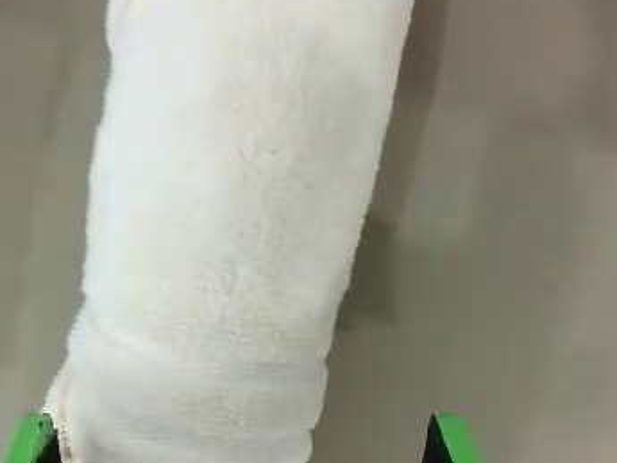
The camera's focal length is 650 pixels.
**In terms of distance from the camera, by what margin does the table @ x=616, y=210 exceed the spot at x=274, y=0?**
Roughly 53 mm farther from the camera.

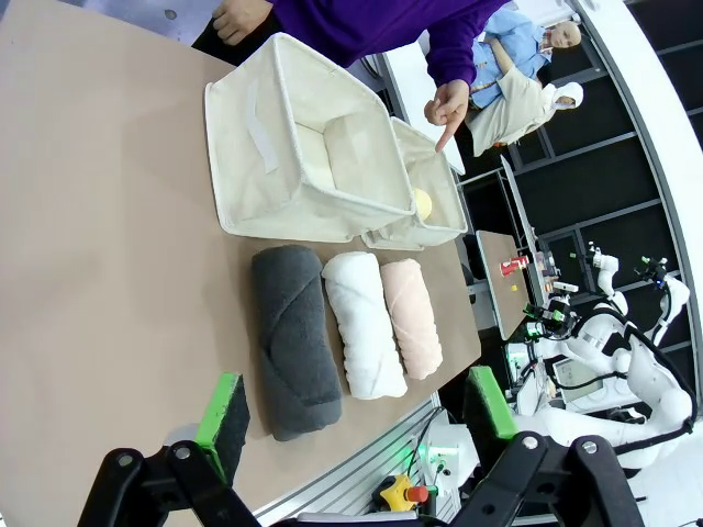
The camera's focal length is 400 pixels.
**In terms of distance from the camera, by what margin does the spot at x=526, y=395 exceed the spot at x=201, y=280?**
Roughly 1604 mm farther from the camera.

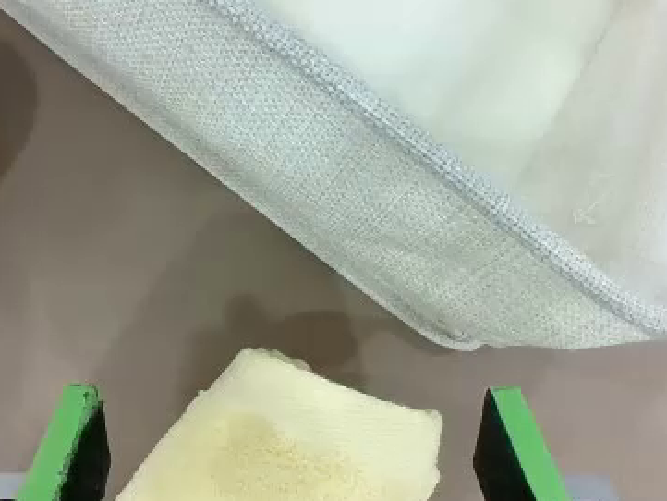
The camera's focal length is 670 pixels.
**In terms of distance from the camera, by what margin does the yellow towel @ x=261, y=500 exceed the spot at x=499, y=195?**
Roughly 39 mm farther from the camera.

